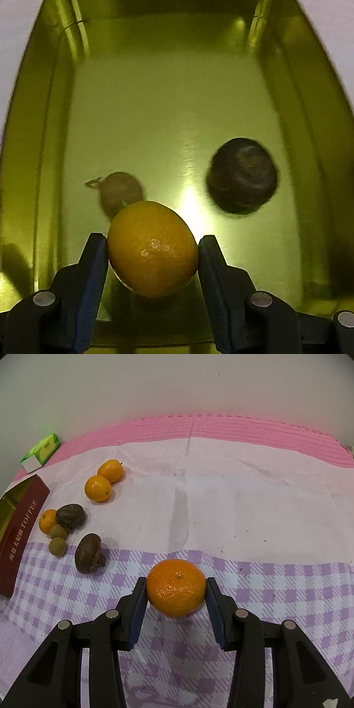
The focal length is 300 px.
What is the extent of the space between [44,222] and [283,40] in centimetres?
20.5

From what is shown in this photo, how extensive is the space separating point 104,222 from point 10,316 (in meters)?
0.096

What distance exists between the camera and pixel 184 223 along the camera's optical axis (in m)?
0.117

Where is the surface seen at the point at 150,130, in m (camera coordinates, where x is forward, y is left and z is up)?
(0.180, 0.016, 0.028)

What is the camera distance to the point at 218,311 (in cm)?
8.1

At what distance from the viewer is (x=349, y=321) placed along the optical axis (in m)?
0.066

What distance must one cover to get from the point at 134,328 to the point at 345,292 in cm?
11.7

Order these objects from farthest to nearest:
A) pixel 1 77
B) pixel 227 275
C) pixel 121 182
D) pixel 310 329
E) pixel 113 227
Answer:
pixel 1 77, pixel 121 182, pixel 113 227, pixel 227 275, pixel 310 329

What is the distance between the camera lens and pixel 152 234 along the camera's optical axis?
0.107 m

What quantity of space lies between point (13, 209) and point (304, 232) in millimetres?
157

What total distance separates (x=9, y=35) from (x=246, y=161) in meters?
0.219

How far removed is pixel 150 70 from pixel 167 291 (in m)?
0.145

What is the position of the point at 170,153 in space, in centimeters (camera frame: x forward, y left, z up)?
(17.5, 0.4, 1.4)

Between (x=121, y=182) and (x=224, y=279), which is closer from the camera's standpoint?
(x=224, y=279)

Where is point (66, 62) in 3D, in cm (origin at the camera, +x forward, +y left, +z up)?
(19.4, 7.9, 8.2)

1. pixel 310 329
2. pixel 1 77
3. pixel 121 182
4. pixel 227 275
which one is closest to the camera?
pixel 310 329

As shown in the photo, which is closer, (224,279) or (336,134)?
(224,279)

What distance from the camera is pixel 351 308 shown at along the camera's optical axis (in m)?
0.129

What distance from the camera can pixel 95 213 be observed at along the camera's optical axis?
0.161m

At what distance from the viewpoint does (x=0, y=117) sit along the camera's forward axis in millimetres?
178

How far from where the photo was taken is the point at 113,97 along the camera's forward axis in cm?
18.7

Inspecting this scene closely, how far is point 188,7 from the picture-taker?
0.209 metres
